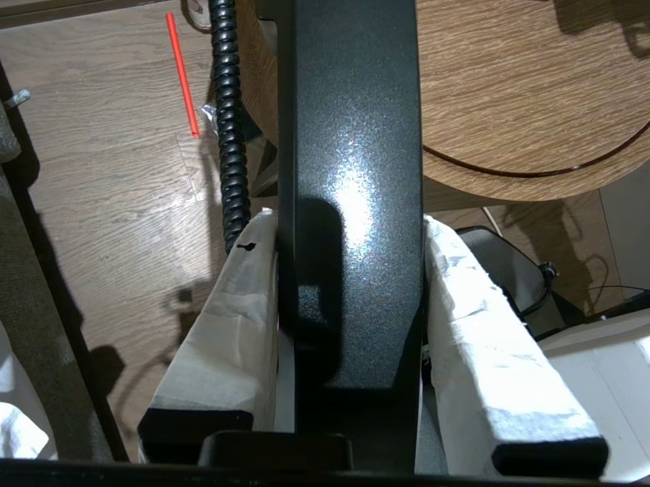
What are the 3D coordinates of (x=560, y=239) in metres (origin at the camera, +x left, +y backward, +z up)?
(-0.551, -1.053, 0.010)

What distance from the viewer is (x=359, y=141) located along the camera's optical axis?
11.7cm

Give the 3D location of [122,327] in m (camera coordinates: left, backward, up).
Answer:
(0.364, -0.770, -0.151)

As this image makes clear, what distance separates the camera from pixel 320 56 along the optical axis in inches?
4.59

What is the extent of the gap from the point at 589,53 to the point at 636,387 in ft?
0.745

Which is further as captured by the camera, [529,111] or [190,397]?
[529,111]

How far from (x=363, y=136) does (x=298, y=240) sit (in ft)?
0.107

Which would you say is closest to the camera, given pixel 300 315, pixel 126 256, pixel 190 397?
pixel 190 397

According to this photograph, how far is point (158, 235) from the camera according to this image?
78.9cm

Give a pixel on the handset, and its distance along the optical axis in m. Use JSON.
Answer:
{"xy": [351, 170], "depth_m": 0.117}

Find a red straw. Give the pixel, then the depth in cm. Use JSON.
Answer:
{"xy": [181, 75], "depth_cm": 80.8}

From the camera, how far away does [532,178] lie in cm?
31.0

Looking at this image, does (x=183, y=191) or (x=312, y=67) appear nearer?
(x=312, y=67)

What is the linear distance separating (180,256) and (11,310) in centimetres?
33.1

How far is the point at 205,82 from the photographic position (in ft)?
2.657

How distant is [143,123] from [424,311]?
2.605 ft

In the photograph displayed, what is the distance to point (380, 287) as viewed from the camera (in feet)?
0.380

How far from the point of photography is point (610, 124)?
0.328 meters

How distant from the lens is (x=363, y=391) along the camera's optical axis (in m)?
0.115
